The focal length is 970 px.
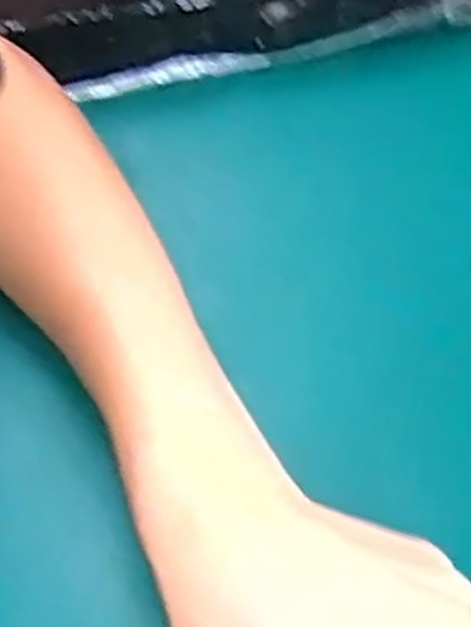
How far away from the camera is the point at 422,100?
0.51 meters

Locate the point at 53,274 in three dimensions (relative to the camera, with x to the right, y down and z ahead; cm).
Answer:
(-6.9, -1.5, 36.4)

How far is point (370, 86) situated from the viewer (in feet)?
1.69

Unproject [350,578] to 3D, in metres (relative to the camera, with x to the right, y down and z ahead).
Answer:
(0.035, 0.081, 0.311)

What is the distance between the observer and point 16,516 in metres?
0.42

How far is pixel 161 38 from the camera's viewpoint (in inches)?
18.27

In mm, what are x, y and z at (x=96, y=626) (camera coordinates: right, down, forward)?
(-57, 126, 412)

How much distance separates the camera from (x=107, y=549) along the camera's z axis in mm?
417

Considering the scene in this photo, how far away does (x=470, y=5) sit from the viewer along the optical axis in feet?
1.68

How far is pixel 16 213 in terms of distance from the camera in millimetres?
375

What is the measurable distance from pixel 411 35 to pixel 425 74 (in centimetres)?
2.2

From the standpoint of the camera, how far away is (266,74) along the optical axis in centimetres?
50.4

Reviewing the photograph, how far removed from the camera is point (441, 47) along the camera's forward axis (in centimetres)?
51.2
